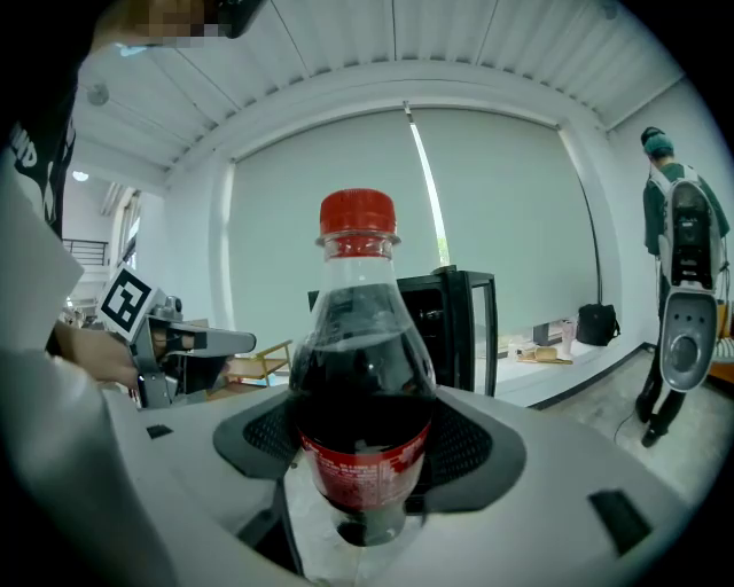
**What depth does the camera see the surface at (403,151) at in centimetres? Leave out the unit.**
110.9

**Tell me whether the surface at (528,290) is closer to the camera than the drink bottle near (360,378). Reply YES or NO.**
NO

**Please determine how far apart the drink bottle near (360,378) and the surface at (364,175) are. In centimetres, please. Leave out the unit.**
143.0

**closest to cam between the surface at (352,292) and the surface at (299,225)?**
surface at (352,292)

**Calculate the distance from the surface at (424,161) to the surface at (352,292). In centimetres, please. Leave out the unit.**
149.9

